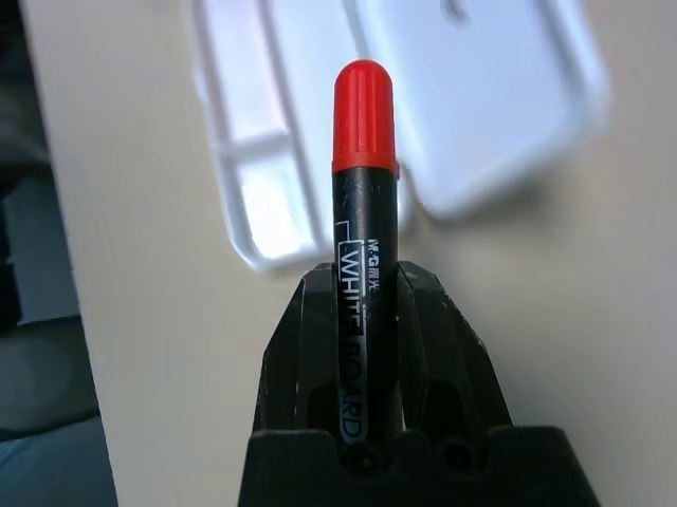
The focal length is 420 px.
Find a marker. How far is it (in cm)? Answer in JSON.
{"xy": [365, 164], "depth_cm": 11.5}
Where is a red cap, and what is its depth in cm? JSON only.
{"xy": [363, 90], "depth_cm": 11.9}
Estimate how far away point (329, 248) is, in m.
0.200
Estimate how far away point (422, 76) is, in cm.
18.5
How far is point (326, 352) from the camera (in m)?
0.089
